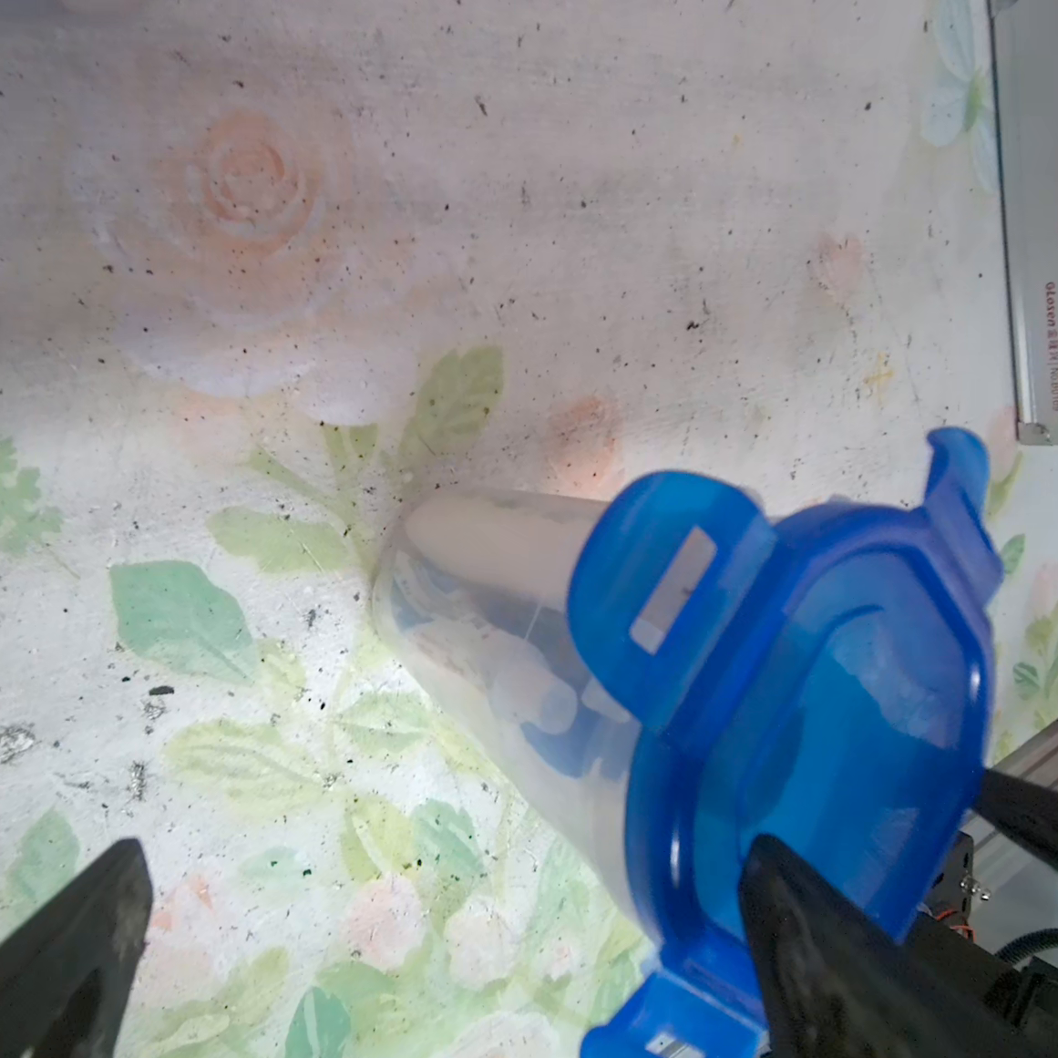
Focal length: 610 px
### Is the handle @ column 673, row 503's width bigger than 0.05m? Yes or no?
No.

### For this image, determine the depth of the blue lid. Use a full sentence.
The range from the camera to the blue lid is 0.095m.

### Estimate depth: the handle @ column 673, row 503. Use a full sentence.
The z-distance from the camera to the handle @ column 673, row 503 is 0.087m.

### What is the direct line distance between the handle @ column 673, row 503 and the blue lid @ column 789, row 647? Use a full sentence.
The vector from the handle @ column 673, row 503 to the blue lid @ column 789, row 647 has a length of 0.030m.

